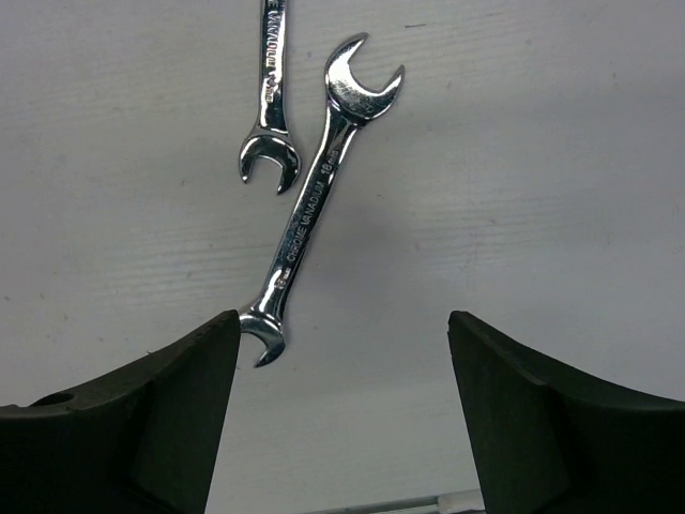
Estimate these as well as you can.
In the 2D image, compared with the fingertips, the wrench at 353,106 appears higher.
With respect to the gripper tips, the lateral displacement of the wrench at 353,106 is 0.2 inches to the right.
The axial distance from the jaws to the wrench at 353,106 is 3.9 inches.
